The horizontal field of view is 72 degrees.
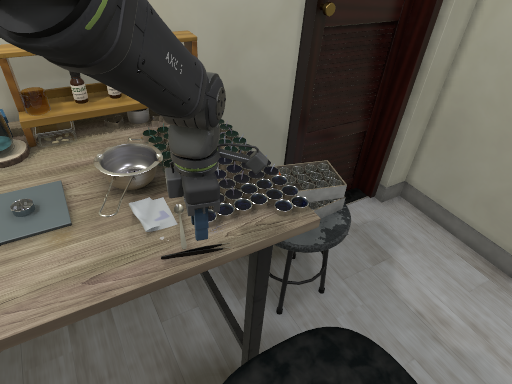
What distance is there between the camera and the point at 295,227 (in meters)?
0.70

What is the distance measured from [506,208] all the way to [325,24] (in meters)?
1.13

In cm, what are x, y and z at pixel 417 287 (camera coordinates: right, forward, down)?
(70.6, 153.6, 41.7)

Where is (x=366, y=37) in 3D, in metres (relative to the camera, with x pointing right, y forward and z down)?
(0.461, 1.465, -0.644)

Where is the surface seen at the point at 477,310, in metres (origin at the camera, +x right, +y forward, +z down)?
(0.921, 1.461, 0.493)

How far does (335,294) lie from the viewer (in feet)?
4.86

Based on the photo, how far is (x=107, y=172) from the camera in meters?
0.71

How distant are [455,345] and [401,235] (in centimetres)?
58.1

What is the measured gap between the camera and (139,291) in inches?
22.59

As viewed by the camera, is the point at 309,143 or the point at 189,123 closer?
the point at 189,123

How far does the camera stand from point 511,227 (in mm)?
1559

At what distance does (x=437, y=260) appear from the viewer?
5.473 ft

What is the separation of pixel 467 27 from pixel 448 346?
4.284 feet

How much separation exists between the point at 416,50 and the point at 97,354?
5.710 feet

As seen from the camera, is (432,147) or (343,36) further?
(432,147)

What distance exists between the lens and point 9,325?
50.4cm

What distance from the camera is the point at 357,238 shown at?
175.1cm

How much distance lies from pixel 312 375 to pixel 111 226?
52.3 centimetres

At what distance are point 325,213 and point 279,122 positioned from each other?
0.46 m

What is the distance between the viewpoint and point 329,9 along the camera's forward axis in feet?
4.01

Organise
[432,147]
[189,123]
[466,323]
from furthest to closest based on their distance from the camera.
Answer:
[432,147]
[466,323]
[189,123]

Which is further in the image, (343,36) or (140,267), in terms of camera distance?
(343,36)

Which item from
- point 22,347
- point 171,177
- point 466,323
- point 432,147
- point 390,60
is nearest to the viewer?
point 171,177
